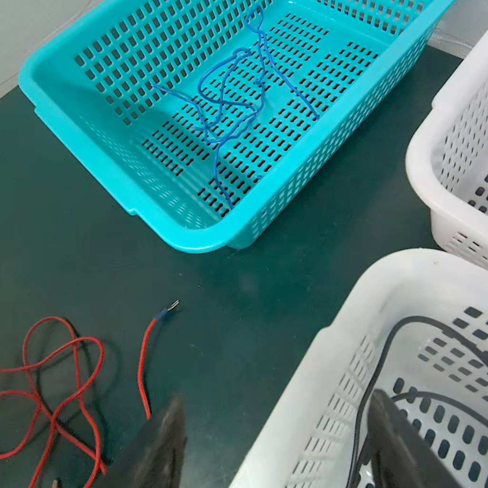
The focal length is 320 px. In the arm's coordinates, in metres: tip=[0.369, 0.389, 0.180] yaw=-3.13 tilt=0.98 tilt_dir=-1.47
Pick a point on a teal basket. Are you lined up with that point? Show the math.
Teal basket: pixel (355, 6)
Going straight down, the gripper lands at: (288, 412)
Offset right in the image: about 0.083 m
Offset up in the image: about 0.387 m
Image right, in the arm's axes = (cos(yaw), sin(yaw)) = (cos(-3.13), sin(-3.13)) = (-1.000, -0.012)
Image up, in the arm's axes = (-sin(yaw), cos(yaw)) = (0.012, -1.000)
Move = offset right * image right + offset up * image up = 0.083 * (-1.000, -0.012) + 0.387 * (0.012, -1.000) = (-0.078, -0.388) m
Target = tip + move = (0.369, 0.389) + (-0.078, -0.388) = (0.291, 0.001) m
Distance to move = sqrt((-0.078)^2 + (-0.388)^2) = 0.396 m
Lined up (within 0.02 m)? 0.396 >= 0.02, so no
